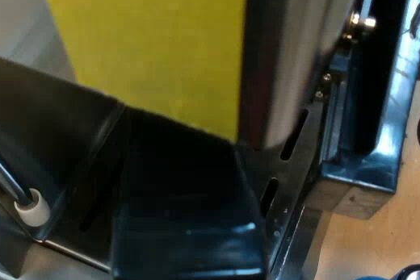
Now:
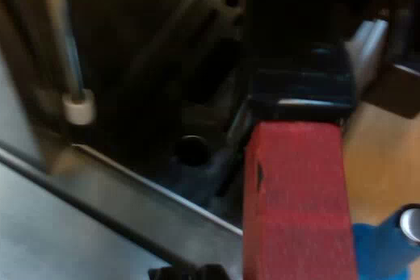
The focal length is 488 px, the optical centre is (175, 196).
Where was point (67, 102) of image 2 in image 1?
[19, 209]
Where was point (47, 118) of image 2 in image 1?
[2, 225]
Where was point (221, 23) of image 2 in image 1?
hidden
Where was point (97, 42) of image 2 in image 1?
[45, 138]
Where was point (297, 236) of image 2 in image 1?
out of view
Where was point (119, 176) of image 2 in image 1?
[91, 269]
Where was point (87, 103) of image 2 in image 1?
[41, 205]
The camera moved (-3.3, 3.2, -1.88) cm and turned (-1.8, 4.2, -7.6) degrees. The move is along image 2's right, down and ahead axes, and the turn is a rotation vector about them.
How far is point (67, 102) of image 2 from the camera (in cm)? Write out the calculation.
Match in image 1: (19, 209)
Lens distortion: small
Corrected for the turn = (19, 209) rotated by (1.8, -4.2, 7.6) degrees = (-21, 170)
Disparity in x = -21 - 67 = -88 px
Pixels from centre = -21 - 175 = -196 px
Depth = (focal length · move right - pixels from centre · move ahead) / disparity = (488 · (-3.3) - (-196) · (-1.88)) / (-88) = (-1610.4 - 368.48) / (-88) = -1978.88 / (-88) = 22.5 cm
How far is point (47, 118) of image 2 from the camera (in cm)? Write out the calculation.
Match in image 1: (2, 225)
Lens distortion: small
Corrected for the turn = (2, 225) rotated by (1.8, -4.2, 7.6) degrees = (-41, 184)
Disparity in x = -41 - 47 = -88 px
Pixels from centre = -41 - 175 = -216 px
Depth = (focal length · move right - pixels from centre · move ahead) / disparity = (488 · (-3.3) - (-216) · (-1.88)) / (-88) = (-1610.4 - 406.08) / (-88) = -2016.48 / (-88) = 22.9 cm
